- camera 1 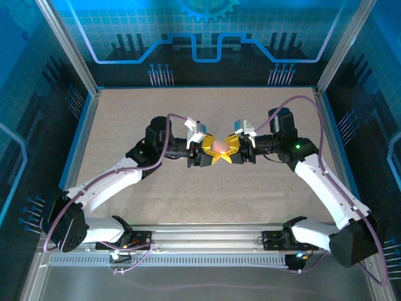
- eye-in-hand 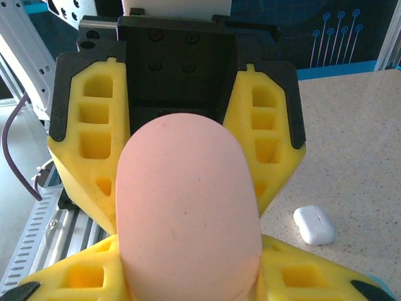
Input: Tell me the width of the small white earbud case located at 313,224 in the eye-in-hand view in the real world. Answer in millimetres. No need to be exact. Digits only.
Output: 44
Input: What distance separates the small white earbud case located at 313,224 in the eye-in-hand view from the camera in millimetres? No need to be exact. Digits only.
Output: 388
